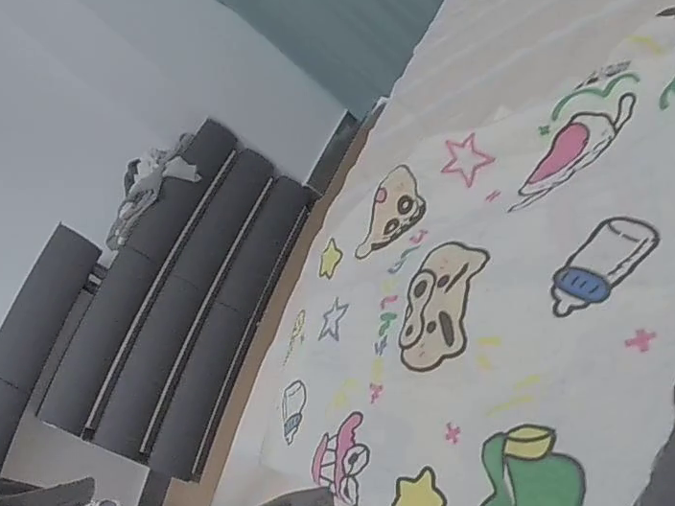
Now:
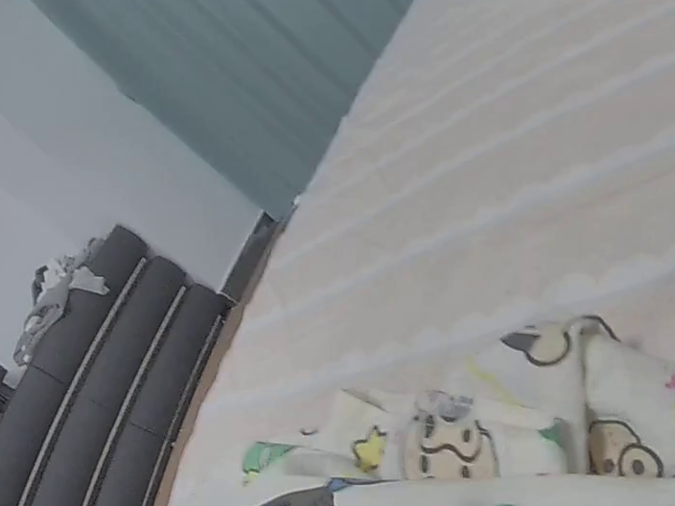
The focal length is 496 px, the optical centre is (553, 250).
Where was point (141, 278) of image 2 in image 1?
[231, 169]
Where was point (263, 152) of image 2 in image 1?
[349, 54]
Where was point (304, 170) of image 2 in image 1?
[388, 71]
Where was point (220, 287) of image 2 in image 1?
[305, 180]
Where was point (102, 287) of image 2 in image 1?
[194, 175]
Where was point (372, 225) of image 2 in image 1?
[500, 39]
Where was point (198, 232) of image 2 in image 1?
[286, 129]
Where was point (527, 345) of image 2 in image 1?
out of view
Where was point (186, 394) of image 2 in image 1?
[272, 278]
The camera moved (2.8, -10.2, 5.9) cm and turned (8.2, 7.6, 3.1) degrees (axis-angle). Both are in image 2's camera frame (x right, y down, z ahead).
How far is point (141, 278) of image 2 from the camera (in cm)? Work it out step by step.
In image 1: (231, 169)
Lens distortion: too large to triangulate
Estimated depth ≈ 143.3 cm
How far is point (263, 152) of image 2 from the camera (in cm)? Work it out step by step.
In image 1: (349, 54)
Lens distortion: too large to triangulate
Estimated depth ≈ 184.1 cm
